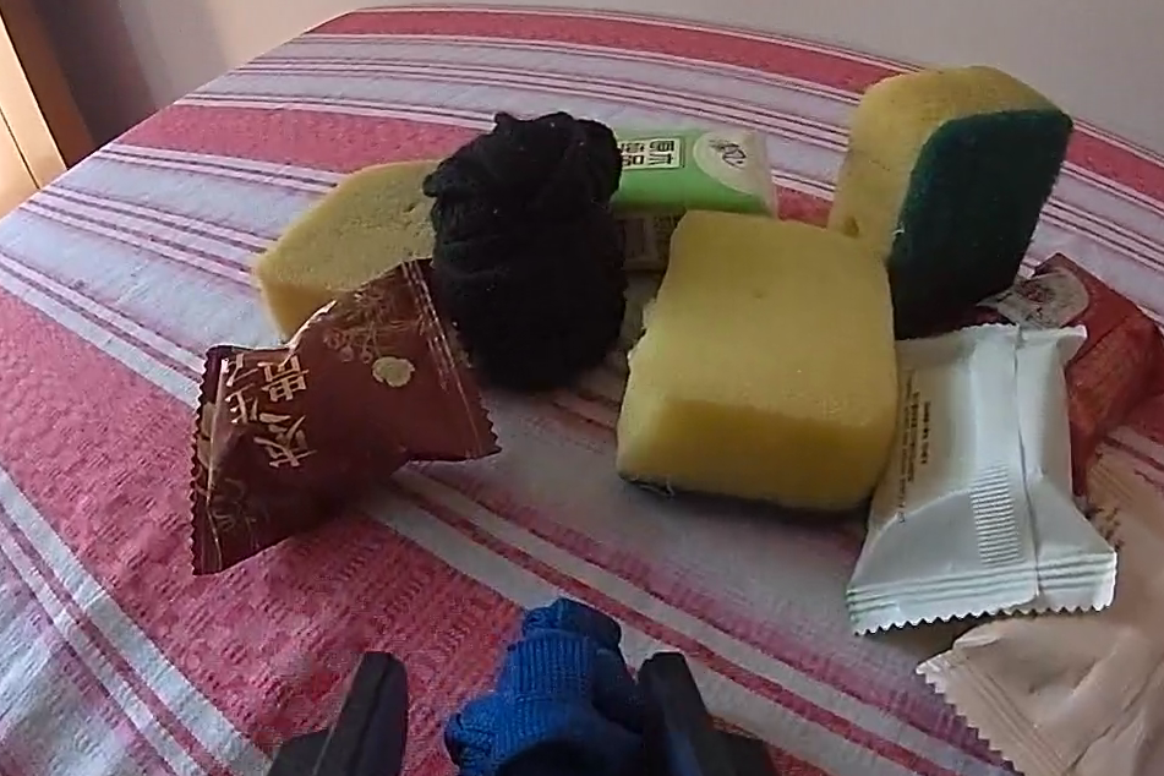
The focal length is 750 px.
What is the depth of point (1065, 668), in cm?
9.5
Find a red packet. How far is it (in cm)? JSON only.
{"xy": [1108, 353], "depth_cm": 12.7}
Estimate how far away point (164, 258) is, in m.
0.248
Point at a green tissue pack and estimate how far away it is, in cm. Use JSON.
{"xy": [693, 167], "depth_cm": 17.8}
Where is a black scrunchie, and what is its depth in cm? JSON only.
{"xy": [530, 260], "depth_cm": 14.5}
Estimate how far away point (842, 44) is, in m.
0.323
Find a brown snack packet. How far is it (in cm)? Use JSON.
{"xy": [326, 405], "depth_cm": 14.0}
